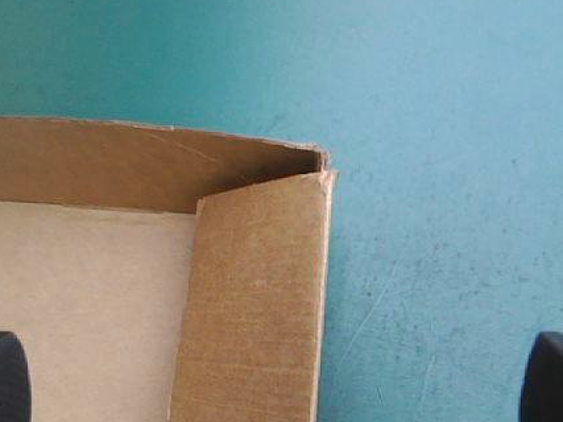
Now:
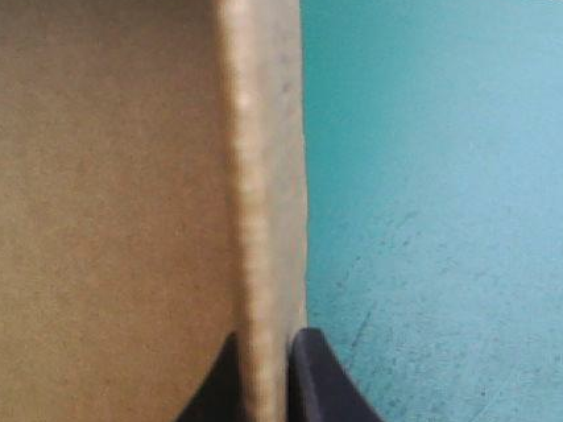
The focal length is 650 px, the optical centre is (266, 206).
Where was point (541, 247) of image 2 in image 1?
[412, 135]
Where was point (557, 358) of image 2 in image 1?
[436, 246]
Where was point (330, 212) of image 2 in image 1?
[192, 127]
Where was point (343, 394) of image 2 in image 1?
on the gripper
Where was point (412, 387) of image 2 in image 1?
hidden
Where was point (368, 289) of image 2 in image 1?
hidden
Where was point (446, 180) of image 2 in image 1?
[310, 74]
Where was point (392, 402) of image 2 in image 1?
hidden
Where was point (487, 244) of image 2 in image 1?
[359, 140]
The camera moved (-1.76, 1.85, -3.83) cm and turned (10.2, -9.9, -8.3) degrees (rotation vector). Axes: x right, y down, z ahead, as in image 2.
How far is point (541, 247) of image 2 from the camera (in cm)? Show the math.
Same point in image 1: (412, 135)
Lens distortion: small
With the camera's turn undone = (412, 135) rotated by (-10.2, 9.9, 8.3) degrees = (537, 282)
Parallax in y = 282 - 247 = 35 px
Pixels from centre = 282 - 206 = 76 px
Depth = (focal length · move down - pixels from centre · move ahead) / parallax = (650 · 1.85 - 76 · (-3.83)) / 35 = (1202.5 - (-291.08)) / 35 = 1493.58 / 35 = 42.7 cm
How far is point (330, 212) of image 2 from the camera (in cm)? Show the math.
Same point in image 1: (192, 127)
Lens distortion: small
With the camera's turn undone = (192, 127) rotated by (-10.2, 9.9, 8.3) degrees = (308, 241)
Parallax in y = 241 - 212 = 29 px
Pixels from centre = 241 - 206 = 35 px
Depth = (focal length · move down - pixels from centre · move ahead) / parallax = (650 · 1.85 - 35 · (-3.83)) / 29 = (1202.5 - (-134.05)) / 29 = 1336.55 / 29 = 46.1 cm
